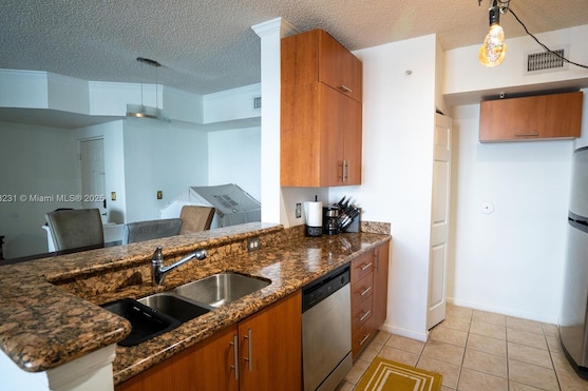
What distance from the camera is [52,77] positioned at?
12.2 ft

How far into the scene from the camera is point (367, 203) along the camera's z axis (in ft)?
9.27

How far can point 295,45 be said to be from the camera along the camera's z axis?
226 centimetres

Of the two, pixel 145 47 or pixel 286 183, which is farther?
pixel 145 47

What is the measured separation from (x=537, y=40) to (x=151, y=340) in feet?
10.5

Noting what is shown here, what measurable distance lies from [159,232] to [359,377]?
217 cm

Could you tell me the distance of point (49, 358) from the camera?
2.10ft

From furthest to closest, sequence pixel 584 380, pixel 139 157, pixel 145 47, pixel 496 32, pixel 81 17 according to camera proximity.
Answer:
pixel 139 157, pixel 145 47, pixel 81 17, pixel 584 380, pixel 496 32

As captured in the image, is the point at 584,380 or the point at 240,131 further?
the point at 240,131

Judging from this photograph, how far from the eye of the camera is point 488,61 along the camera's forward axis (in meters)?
1.45

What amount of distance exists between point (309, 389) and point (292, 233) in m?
1.17

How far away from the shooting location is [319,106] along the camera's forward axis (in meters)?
2.19

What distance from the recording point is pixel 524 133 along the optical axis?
8.62 ft

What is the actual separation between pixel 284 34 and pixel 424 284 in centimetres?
230

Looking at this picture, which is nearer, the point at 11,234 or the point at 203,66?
the point at 203,66

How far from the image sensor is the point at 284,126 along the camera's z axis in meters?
2.35

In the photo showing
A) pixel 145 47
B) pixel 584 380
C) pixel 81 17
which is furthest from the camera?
pixel 145 47

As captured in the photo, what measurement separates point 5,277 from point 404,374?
7.46 feet

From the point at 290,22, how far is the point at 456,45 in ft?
4.83

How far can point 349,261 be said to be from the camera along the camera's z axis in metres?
2.03

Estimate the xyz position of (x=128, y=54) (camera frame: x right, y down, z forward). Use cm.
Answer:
(-158, -136, 308)

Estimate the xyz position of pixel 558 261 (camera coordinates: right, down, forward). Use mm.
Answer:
(2446, 615, 2749)

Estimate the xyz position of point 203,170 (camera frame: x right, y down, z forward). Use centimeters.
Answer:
(-151, -42, 531)
